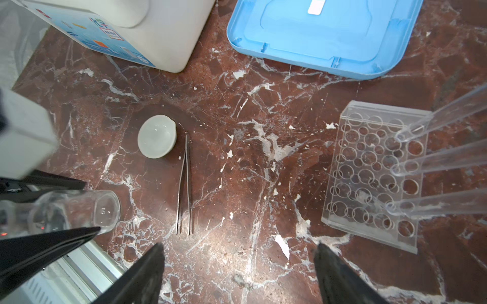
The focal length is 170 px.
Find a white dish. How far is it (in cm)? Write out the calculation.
Pixel: (156, 137)
Edges: (157, 115), (157, 158)
Span in the image = 158 - 115 = 43 px
Real span ≈ 6.5 cm
Distance from the camera = focal length * real span / span in the image = 170 * 6.5 / 43 = 25.7 cm
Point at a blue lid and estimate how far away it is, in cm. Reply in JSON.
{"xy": [350, 40], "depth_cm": 23.9}
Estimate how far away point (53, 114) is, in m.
0.37
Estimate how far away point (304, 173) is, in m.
0.23
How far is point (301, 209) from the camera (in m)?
0.22
